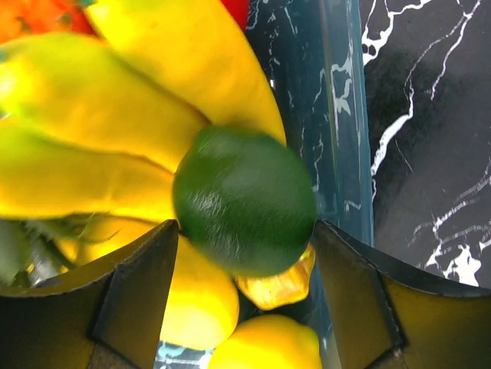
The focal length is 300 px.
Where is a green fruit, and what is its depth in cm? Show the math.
Location: (244, 200)
Edges: (183, 159), (307, 243)
Size in the image = √((307 − 183)² + (243 − 159)²) = 150 px
Physical size ≈ 6.7 cm
Distance from the camera = focal length × physical size ÷ size in the image = 300 × 6.7 ÷ 150 = 13.4 cm
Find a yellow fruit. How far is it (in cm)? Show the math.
Location: (266, 341)
Edges: (224, 341), (317, 341)
Size in the image = 317 − 224 = 93 px
Physical size ≈ 6.3 cm
Distance from the camera = focal length × physical size ÷ size in the image = 300 × 6.3 ÷ 93 = 20.3 cm
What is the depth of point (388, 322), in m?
0.071
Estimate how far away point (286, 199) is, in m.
0.128
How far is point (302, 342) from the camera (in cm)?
19.4
